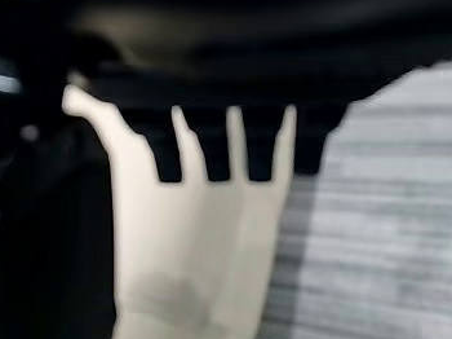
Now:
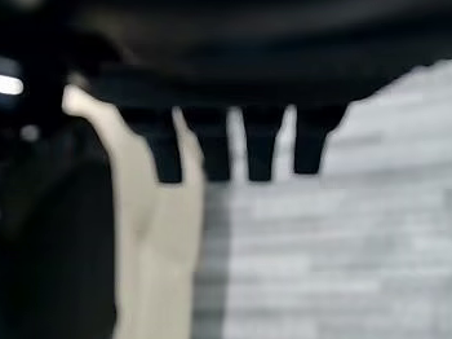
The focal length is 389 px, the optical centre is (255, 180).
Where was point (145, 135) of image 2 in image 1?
on the gripper
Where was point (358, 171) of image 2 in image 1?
out of view
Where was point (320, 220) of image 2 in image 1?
[417, 186]
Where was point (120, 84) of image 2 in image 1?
on the gripper
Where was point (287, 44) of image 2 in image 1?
on the gripper
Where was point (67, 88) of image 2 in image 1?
on the gripper
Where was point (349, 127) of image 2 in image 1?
out of view
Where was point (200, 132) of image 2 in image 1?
on the gripper
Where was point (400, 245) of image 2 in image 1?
out of view
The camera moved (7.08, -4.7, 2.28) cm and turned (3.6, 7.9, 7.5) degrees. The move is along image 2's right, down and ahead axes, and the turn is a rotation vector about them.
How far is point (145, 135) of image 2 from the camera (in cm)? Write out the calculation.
Same point in image 1: it moves with the camera, so can't triangulate
Depth by eye ≈ 12.2 cm
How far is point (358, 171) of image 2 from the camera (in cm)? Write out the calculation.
Same point in image 1: out of view, so can't triangulate
Depth by eye ≈ 68.7 cm
